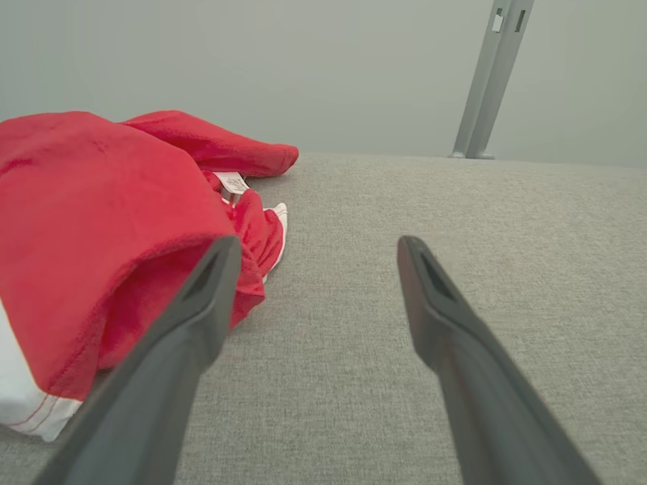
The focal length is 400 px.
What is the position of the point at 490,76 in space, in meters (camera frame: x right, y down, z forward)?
(0.305, -0.304, 0.721)

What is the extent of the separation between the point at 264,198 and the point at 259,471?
22.1 cm

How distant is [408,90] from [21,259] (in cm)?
68.2

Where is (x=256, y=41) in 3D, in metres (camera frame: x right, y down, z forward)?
(-0.112, -0.341, 0.650)

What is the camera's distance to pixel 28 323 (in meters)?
0.165

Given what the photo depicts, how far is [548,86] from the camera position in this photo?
74.5cm

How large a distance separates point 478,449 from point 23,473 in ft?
0.653

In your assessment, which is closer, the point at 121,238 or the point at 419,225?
the point at 121,238

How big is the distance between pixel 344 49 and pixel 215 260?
673 millimetres

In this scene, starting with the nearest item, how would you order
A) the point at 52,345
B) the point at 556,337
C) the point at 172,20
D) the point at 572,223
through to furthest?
the point at 52,345
the point at 556,337
the point at 572,223
the point at 172,20

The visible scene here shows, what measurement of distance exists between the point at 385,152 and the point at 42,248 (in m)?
0.686

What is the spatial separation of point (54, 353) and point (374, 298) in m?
0.175

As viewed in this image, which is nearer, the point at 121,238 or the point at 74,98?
the point at 121,238

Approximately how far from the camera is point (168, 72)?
0.664 m

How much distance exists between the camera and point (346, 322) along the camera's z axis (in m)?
0.241

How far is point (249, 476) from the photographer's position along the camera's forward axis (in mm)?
175

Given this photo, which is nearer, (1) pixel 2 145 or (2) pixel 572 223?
(1) pixel 2 145

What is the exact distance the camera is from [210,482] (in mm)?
172

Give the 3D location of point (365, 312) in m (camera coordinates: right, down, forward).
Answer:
(0.026, 0.043, 0.248)

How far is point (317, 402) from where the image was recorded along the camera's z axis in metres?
0.202

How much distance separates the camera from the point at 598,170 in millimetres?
483

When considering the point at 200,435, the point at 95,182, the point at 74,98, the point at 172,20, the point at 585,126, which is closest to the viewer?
the point at 200,435

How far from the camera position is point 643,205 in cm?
39.1
